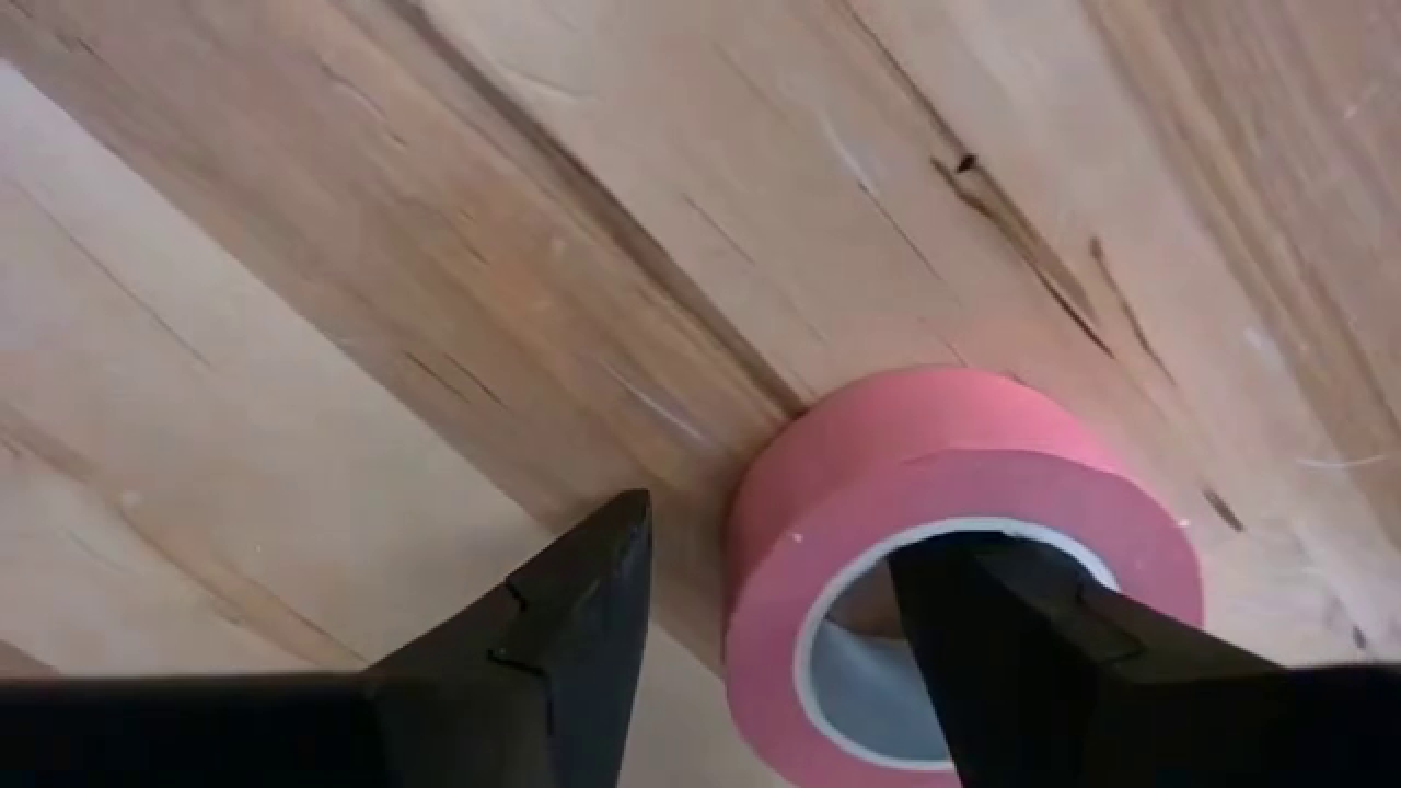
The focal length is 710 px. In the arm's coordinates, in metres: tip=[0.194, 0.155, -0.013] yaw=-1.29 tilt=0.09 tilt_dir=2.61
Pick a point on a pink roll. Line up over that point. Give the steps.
Pink roll: at (942, 493)
Spot straight below the gripper: (785, 513)
Error right in the picture ≈ 0.016 m
Error up in the picture ≈ 0.017 m
Picture right, in the arm's axes = (cos(yaw), sin(yaw)) = (cos(-1.29), sin(-1.29)) = (0.277, -0.961)
Picture up, in the arm's axes = (-sin(yaw), cos(yaw)) = (0.961, 0.277)
Move = error right × picture right + error up × picture up = 0.016 × (0.277, -0.961) + 0.017 × (0.961, 0.277) = (0.021, -0.011) m
Goal = tip + move = (0.194, 0.155) + (0.021, -0.011) = (0.215, 0.144) m
Length of the move = √(0.021² + (-0.011)²) = 0.024 m
Lined up to begin with (within 0.02 m)? 0.024 ≥ 0.02, so no
